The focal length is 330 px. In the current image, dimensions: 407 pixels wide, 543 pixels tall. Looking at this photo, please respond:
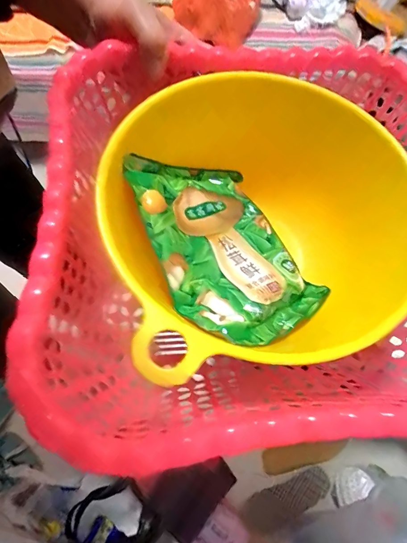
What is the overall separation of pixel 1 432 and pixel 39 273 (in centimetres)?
84.5

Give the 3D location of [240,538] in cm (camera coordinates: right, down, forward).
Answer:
(7.9, 57.0, 69.5)

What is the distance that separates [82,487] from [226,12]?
1.183 metres

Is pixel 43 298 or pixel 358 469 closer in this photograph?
pixel 43 298

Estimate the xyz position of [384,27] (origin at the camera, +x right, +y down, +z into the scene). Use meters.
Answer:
(0.412, -0.556, 0.741)

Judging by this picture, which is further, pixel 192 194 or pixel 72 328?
pixel 192 194

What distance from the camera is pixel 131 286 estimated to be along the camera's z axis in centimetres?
17.2

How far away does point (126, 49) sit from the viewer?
0.267 metres

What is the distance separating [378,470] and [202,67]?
2.925 ft

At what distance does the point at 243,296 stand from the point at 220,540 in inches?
28.15

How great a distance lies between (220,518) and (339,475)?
0.293 metres

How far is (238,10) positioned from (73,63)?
756 millimetres

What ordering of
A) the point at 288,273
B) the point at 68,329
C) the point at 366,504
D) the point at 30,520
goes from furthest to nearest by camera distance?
the point at 30,520
the point at 366,504
the point at 288,273
the point at 68,329

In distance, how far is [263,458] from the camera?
2.668 feet

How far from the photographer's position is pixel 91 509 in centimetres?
65.1

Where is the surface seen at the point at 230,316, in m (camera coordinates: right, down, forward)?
(0.018, 0.030, 0.214)

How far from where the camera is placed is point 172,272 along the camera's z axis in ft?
0.703

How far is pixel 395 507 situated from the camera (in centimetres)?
61.5

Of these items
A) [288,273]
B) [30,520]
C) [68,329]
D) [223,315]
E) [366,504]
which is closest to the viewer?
[68,329]

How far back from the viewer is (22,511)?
2.261 ft

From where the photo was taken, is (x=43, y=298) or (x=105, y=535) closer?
(x=43, y=298)

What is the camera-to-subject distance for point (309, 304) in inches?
10.20

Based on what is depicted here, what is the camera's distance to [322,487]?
0.757 meters
